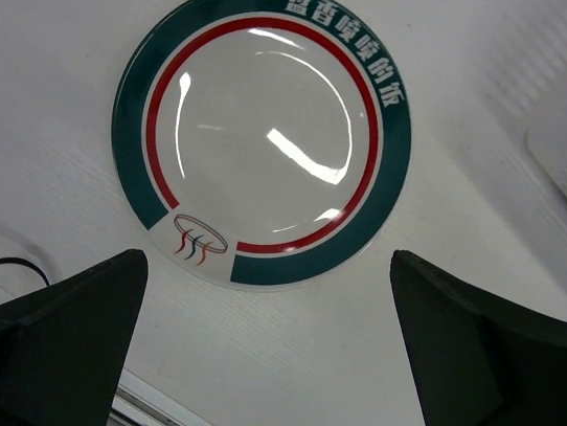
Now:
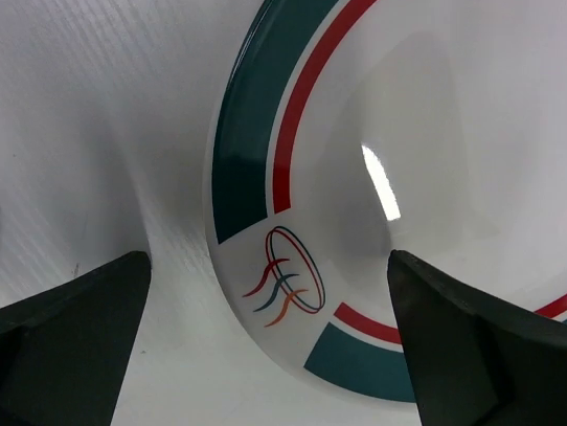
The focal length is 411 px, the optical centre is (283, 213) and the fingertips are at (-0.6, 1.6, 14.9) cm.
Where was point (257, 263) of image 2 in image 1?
[175, 235]
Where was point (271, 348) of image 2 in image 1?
[204, 275]
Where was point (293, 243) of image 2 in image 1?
[192, 220]
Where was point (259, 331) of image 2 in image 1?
[193, 268]
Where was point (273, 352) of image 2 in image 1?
[207, 277]
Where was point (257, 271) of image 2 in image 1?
[177, 239]
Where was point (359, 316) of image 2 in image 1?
[252, 246]
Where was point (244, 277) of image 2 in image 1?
[170, 244]
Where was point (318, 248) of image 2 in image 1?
[208, 219]
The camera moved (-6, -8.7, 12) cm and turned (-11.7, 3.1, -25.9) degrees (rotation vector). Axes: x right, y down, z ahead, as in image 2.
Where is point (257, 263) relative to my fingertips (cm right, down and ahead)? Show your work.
Same point in image 1: (175, 235)
Lens distortion: small
Corrected for the turn = (175, 235) rotated by (11.7, -3.1, 25.9) degrees = (169, 96)
Shift in y = 96 - 263 = -167 px
Pixels from centre = 96 - 213 = -117 px
Depth = (focal length * move down - pixels from centre * move ahead) / shift = (411 * (-8.7) - (-117) * 12) / (-167) = (-3575.7 - (-1404)) / (-167) = -2171.7 / (-167) = 13.0 cm
Right of the camera = (x - centre x) * depth / focal length = (257 - 283) * 13.0 / 411 = -0.8 cm
Down from the camera = (y - centre y) * depth / focal length = (263 - 213) * 13.0 / 411 = 1.6 cm
From the fingertips = (right, down, depth) - fingertips = (-0.8, 1.6, 13.0) - (-0.6, 1.6, 14.9) = (-0.2, 0.0, -1.9) cm
Between the fingers? maybe
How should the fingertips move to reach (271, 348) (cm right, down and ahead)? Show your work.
Same point in image 1: (204, 275)
Lens distortion: small
Corrected for the turn = (204, 275) rotated by (11.7, -3.1, 25.9) degrees = (181, 147)
Shift in y = 147 - 348 = -201 px
Pixels from centre = 147 - 213 = -66 px
Depth = (focal length * move down - pixels from centre * move ahead) / shift = (411 * (-8.7) - (-66) * 12) / (-201) = (-3575.7 - (-792)) / (-201) = -2783.7 / (-201) = 13.8 cm
Right of the camera = (x - centre x) * depth / focal length = (271 - 283) * 13.8 / 411 = -0.4 cm
Down from the camera = (y - centre y) * depth / focal length = (348 - 213) * 13.8 / 411 = 4.5 cm
From the fingertips = (right, down, depth) - fingertips = (-0.4, 4.5, 13.8) - (-0.6, 1.6, 14.9) = (0.2, 2.9, -1.1) cm
Between the fingers? maybe
